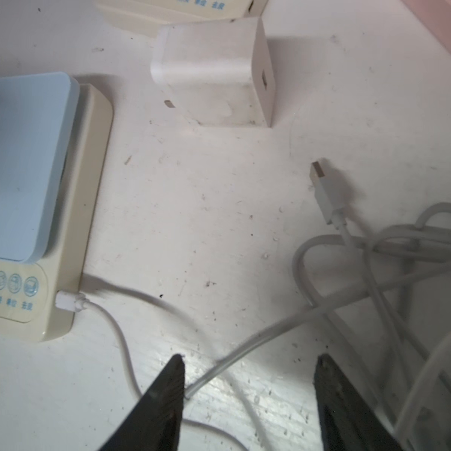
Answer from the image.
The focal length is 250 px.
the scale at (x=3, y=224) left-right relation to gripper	Left.
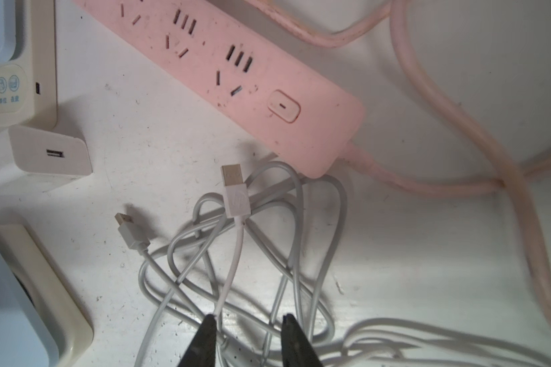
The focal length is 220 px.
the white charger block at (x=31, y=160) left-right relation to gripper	Left.
